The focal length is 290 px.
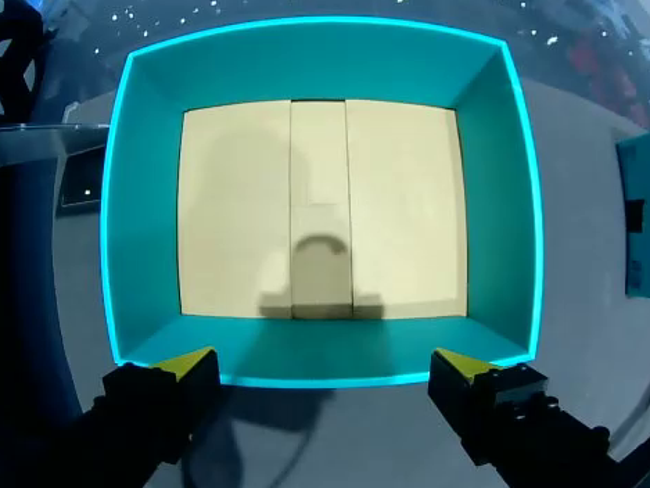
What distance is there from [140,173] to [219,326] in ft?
0.598

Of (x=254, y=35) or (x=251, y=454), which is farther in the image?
(x=251, y=454)

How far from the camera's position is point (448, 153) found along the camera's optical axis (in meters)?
0.330

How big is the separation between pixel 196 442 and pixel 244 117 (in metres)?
0.467

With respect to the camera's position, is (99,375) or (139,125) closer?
(139,125)

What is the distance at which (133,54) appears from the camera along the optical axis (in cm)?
20.0

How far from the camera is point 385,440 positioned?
0.335 m

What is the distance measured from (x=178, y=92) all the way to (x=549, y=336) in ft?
1.997

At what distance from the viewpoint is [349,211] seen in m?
0.330

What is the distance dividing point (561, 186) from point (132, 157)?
0.559m

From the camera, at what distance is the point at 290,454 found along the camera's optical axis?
1.104 ft

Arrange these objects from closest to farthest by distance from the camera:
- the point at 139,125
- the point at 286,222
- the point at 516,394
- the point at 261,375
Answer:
the point at 516,394 → the point at 261,375 → the point at 139,125 → the point at 286,222

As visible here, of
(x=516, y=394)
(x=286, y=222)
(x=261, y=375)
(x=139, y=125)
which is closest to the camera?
(x=516, y=394)

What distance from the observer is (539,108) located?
0.336 meters

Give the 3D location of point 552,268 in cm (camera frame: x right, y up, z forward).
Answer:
(33.2, -3.5, 33.4)

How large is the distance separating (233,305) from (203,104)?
253mm

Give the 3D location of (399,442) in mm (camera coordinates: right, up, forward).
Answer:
(103, -281, 335)

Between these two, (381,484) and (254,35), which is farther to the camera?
(381,484)

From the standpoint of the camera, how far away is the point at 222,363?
0.707 ft

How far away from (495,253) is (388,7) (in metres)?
0.394

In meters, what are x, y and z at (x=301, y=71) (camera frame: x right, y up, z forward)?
(-0.026, 0.183, 0.272)

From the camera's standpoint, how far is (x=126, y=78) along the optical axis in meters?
0.201

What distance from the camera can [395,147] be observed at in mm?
330
